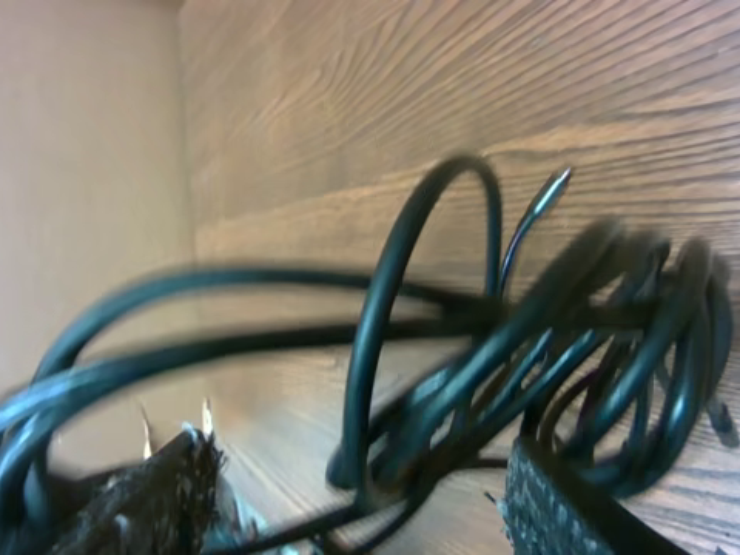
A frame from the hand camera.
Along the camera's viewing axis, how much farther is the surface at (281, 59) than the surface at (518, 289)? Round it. 24 cm
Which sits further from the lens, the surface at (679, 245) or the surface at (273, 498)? the surface at (273, 498)
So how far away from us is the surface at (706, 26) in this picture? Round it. 21 cm
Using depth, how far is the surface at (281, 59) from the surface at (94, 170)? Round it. 44 cm
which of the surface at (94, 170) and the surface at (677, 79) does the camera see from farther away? the surface at (94, 170)
